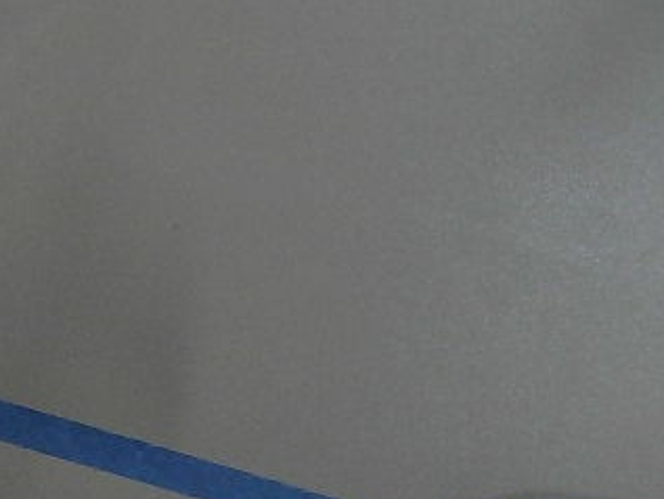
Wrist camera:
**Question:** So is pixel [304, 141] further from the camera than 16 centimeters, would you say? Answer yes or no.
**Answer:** yes

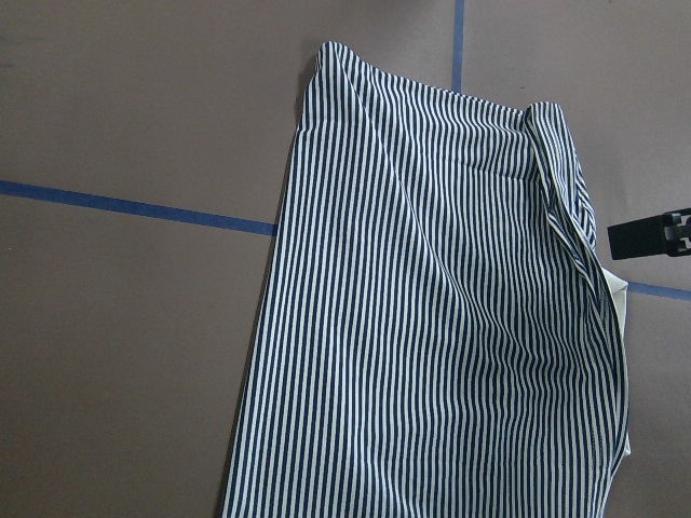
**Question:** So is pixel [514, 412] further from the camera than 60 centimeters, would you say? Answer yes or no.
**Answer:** no

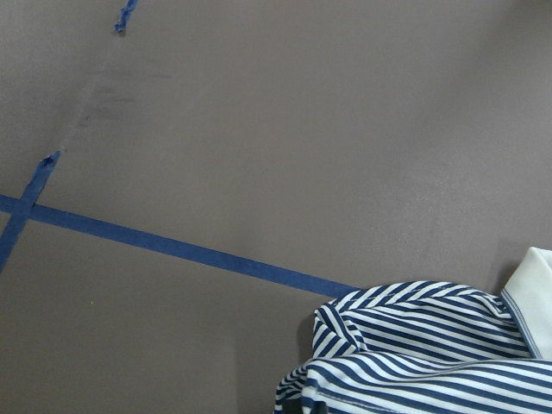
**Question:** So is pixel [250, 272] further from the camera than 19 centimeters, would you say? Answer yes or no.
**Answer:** yes

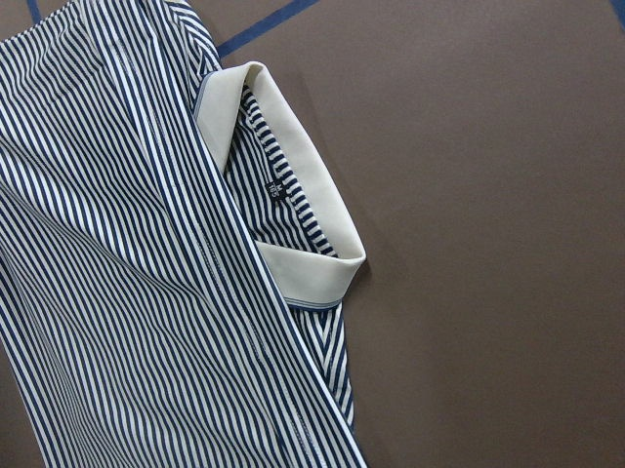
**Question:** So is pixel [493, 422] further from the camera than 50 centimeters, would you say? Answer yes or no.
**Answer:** no

